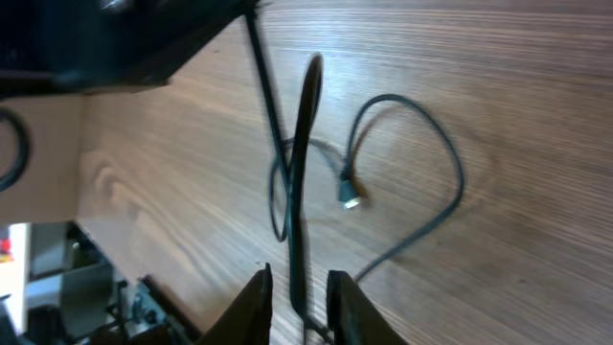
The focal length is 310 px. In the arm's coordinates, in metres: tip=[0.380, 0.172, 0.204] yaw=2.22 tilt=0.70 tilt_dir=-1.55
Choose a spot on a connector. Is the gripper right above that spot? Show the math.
Connector: pixel (350, 197)
Spot straight below the gripper: (441, 204)
Gap right in the picture ≈ -0.090 m
Gap up in the picture ≈ -0.002 m
Picture right, in the arm's axes = (cos(yaw), sin(yaw)) = (cos(2.22), sin(2.22)) = (-0.605, 0.797)
Picture up, in the arm's axes = (-sin(yaw), cos(yaw)) = (-0.797, -0.605)
Move = gap right * picture right + gap up * picture up = -0.090 * (-0.605, 0.797) + (-0.002) * (-0.797, -0.605) = (0.056, -0.071) m
Goal = tip + move = (0.380, 0.172) + (0.056, -0.071) = (0.436, 0.101) m
Distance to move = sqrt(0.056^2 + (-0.071)^2) = 0.090 m
Lined up (within 0.02 m)? 0.090 >= 0.02, so no
